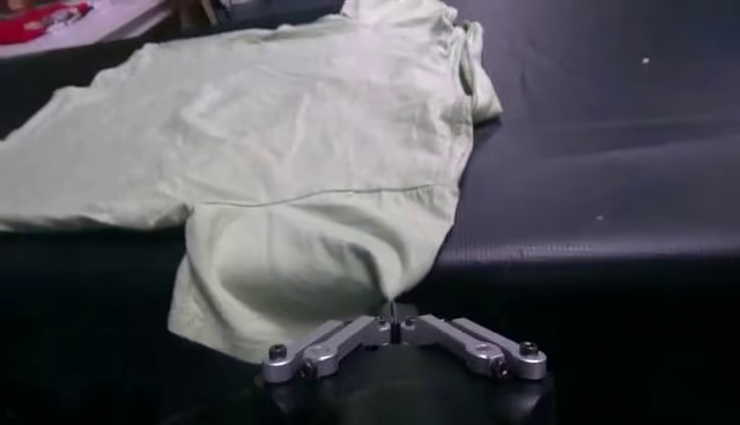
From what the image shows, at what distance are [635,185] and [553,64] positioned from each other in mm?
189

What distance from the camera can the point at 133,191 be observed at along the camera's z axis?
327mm

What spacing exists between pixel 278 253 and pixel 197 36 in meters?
0.61

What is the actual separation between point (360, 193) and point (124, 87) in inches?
18.48

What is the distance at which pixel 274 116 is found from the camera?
39.2 cm

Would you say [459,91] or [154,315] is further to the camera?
[459,91]

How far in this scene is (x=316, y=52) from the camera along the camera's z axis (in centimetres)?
49.9

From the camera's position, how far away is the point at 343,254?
22.8 centimetres

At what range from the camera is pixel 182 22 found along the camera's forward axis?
1242mm

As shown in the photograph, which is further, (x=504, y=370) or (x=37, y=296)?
(x=37, y=296)

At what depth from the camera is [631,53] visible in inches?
14.50

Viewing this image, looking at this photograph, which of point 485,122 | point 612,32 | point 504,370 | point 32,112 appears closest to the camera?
point 504,370

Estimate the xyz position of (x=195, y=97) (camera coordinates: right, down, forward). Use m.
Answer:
(-0.214, -0.147, 0.459)

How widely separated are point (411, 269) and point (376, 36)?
391mm

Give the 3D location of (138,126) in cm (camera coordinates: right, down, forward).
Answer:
(-26.5, -10.5, 42.7)

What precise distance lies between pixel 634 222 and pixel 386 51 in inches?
13.56

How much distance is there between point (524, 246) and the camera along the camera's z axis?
0.23 metres

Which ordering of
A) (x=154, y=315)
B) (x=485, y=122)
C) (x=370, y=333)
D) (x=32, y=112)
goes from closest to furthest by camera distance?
(x=370, y=333) → (x=154, y=315) → (x=485, y=122) → (x=32, y=112)

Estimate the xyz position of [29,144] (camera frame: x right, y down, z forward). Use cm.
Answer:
(-39.6, -8.6, 43.6)

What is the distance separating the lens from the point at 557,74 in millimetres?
365

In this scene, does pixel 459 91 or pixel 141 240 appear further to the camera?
pixel 459 91

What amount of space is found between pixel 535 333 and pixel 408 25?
0.44 metres

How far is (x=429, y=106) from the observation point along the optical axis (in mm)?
355
